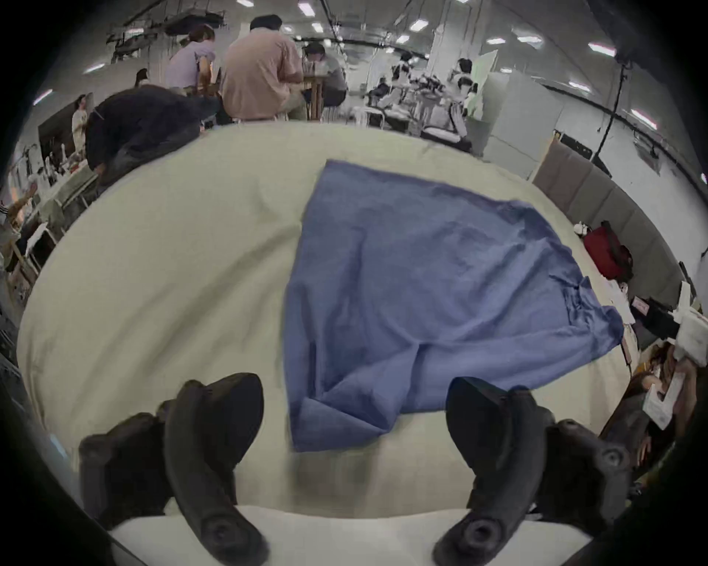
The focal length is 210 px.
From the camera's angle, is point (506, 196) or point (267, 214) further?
point (506, 196)

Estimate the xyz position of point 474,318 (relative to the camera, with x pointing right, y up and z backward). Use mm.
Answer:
(126, -37, -198)

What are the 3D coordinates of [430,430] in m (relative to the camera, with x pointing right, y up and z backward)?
(0.063, -0.122, -0.140)

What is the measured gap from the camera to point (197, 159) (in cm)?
40.0

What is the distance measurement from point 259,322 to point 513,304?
289 millimetres

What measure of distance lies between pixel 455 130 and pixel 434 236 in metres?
3.149

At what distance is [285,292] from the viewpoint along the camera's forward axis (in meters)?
0.189

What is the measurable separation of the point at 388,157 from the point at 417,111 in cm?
360.8

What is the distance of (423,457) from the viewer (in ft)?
0.407

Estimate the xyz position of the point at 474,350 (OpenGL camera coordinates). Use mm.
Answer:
(116, -65, -176)

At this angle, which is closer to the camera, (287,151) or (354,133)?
(287,151)

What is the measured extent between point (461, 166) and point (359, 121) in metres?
3.375

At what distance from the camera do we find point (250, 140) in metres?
0.498

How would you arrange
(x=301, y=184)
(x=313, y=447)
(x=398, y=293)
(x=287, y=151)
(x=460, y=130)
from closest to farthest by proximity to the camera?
(x=313, y=447), (x=398, y=293), (x=301, y=184), (x=287, y=151), (x=460, y=130)

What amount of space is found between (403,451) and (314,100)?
2.069 metres

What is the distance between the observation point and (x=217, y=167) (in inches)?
14.09

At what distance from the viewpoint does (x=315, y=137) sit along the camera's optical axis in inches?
21.08

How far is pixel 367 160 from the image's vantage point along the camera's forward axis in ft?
1.466

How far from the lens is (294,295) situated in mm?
187

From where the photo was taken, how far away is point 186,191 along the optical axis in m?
0.290

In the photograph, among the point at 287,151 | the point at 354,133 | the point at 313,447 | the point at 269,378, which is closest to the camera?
the point at 313,447

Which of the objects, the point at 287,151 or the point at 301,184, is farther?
the point at 287,151

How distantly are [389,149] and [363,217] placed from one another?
0.418 m
